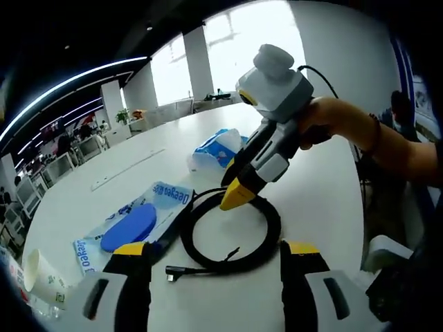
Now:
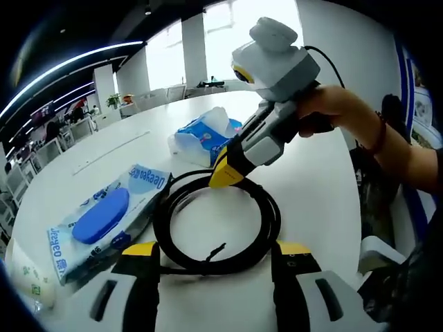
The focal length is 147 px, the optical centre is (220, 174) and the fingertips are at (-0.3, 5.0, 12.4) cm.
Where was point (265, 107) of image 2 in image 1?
[266, 125]
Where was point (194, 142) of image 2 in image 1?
[211, 161]
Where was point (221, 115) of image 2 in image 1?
[234, 134]
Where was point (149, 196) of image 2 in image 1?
[177, 210]
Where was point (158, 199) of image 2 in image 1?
[184, 213]
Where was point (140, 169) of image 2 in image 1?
[163, 186]
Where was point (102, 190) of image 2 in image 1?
[127, 206]
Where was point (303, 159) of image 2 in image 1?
[308, 168]
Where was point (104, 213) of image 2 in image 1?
[133, 226]
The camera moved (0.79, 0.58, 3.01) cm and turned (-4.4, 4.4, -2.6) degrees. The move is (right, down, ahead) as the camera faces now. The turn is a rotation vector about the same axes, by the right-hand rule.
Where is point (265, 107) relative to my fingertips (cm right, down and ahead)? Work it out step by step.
Same point in image 1: (266, 125)
Lens distortion: too large to triangulate
Estimated depth ≈ 15.8 cm
Right of the camera ≈ 5.4 cm
Down from the camera ≈ -8.2 cm
Offset = (right, down, depth) - fingertips = (5.4, -8.2, 15.8) - (-0.3, 5.0, 12.4) = (5.7, -13.2, 3.4) cm
Would the fingertips close on that exact spot? no
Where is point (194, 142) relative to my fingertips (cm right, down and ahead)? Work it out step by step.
Same point in image 1: (211, 161)
Lens distortion: small
Corrected for the turn = (211, 161) rotated by (4.4, -4.4, 2.6) degrees = (200, 149)
Disparity in y = 149 - 142 = 7 px, too small to triangulate
Estimated depth ≈ 22.8 cm
Right of the camera ≈ -4.2 cm
Down from the camera ≈ -5.1 cm
Offset = (right, down, depth) - fingertips = (-4.2, -5.1, 22.8) - (-0.3, 5.0, 12.4) = (-3.9, -10.1, 10.4) cm
Would the fingertips close on that exact spot? no
